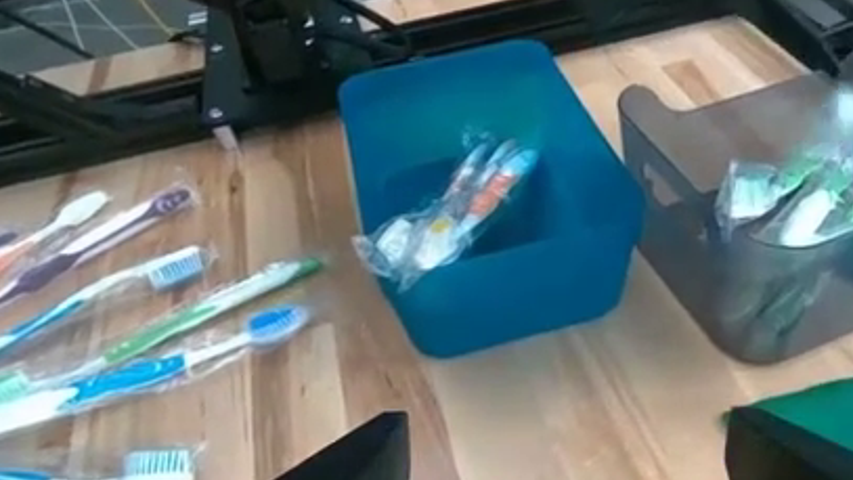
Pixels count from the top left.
claw tip to the green-bristled toothbrush at pixel x=7, y=386 distance:
0.344 m
TCP to the teal bin at pixel x=533, y=284 along tool axis:
0.200 m
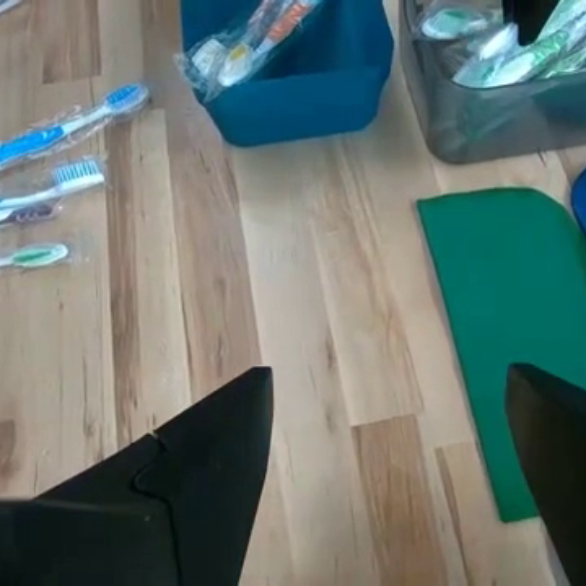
claw tip to the toothbrush at pixel x=30, y=147 distance:
0.360 m
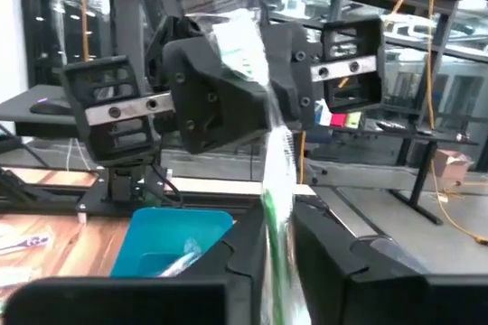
claw tip to the teal bin at pixel x=163, y=227 distance:
0.321 m
